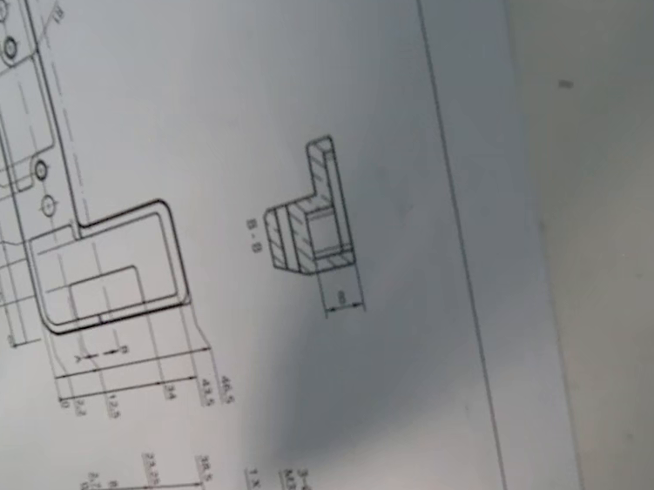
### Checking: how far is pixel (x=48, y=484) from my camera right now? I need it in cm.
14.8 cm.

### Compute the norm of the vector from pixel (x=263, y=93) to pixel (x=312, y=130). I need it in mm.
12 mm.

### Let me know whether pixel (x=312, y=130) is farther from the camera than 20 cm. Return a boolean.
False

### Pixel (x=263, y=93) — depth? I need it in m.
0.110 m.

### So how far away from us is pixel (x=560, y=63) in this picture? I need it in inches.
3.4 in.

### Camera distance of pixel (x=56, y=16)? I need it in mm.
135 mm.

